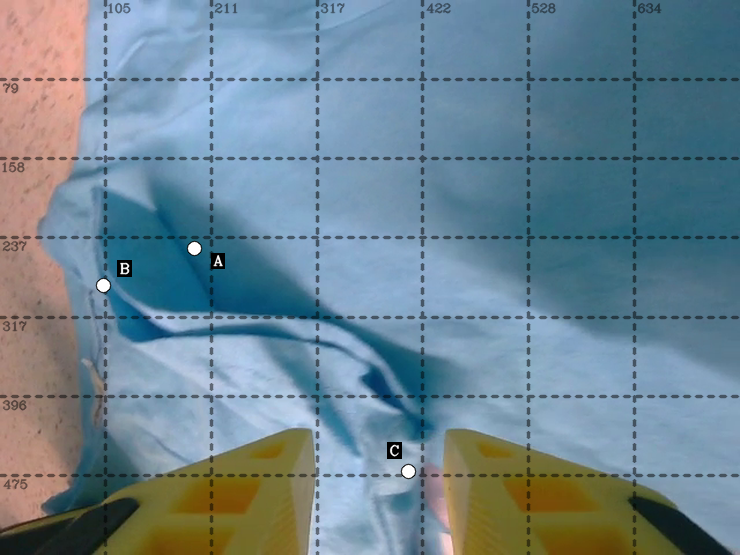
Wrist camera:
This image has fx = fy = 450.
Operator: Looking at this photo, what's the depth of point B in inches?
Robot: 6.1
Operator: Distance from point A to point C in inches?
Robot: 4.6
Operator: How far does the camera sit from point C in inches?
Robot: 5.8
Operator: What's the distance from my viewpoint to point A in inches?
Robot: 7.0
